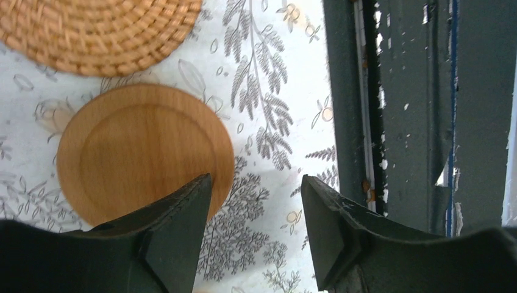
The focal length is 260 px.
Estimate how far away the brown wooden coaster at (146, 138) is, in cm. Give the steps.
Actual size ≈ 9.0 cm
Edge pixels: (57, 157), (232, 149)
Size in the image = √((232 − 57)² + (157 − 149)²) = 175 px
Depth = focal length × actual size / size in the image = 260 × 9.0 / 175 = 13.4 cm
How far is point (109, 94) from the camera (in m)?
0.132
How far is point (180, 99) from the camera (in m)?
0.140
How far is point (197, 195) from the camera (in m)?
0.119
